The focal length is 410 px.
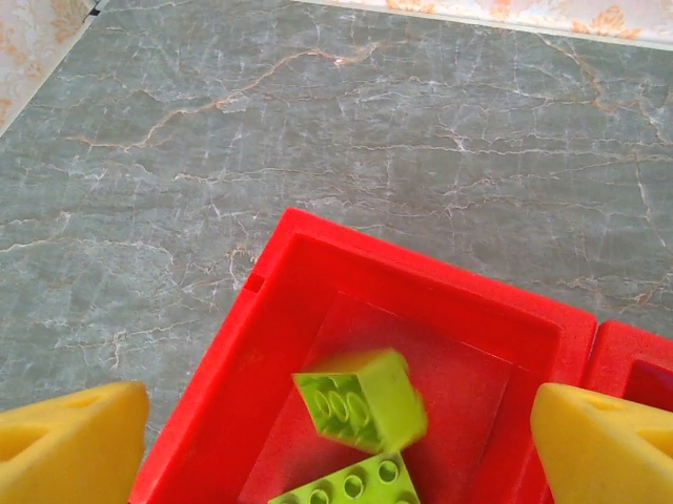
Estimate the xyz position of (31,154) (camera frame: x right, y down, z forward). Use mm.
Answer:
(-257, -78, 337)

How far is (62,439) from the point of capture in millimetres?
66

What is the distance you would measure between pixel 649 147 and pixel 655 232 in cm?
5.3

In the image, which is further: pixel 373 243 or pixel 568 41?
pixel 568 41

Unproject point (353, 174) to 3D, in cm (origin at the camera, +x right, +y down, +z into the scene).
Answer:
(0.8, -4.7, 26.3)

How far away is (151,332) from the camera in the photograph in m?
0.250

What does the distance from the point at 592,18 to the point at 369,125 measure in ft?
0.544

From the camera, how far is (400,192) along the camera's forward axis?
0.251 meters

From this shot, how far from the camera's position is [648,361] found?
0.400ft

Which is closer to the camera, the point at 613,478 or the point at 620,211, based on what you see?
the point at 613,478

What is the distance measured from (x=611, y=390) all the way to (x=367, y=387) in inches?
3.38

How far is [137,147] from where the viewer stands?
314 millimetres

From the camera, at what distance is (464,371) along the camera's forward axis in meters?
0.203

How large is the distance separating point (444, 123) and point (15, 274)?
12.47 inches

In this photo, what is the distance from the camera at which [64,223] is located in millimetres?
300

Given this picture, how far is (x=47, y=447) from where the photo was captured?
6.3cm

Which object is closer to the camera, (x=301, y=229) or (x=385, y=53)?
(x=301, y=229)

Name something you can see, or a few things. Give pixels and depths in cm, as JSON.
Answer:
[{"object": "lime green lego", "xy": [363, 399], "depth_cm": 17.0}]
